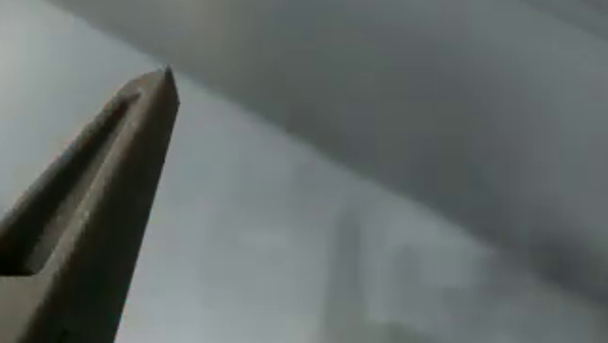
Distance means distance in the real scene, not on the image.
Prompt: What is the Euclidean distance between pixel (84, 196) and pixel (17, 40)?
Response: The distance is about 31.3cm.

Prompt: Is pixel (258, 179) less than 20cm from the camera?
Response: Nope.

Prompt: At what distance from the camera does pixel (65, 270) appear?
Response: Close to 8.3cm.

Prompt: which one is more distant pixel (40, 260) or pixel (478, 213)
Response: pixel (478, 213)

Prompt: Give me the depth of pixel (580, 33).
Response: About 35.1cm.

Prompt: depth from camera for pixel (17, 40)
Response: It's 36.7cm away.

Prompt: Please give distance of pixel (40, 260) from pixel (580, 33).
Response: 34.5cm or so.

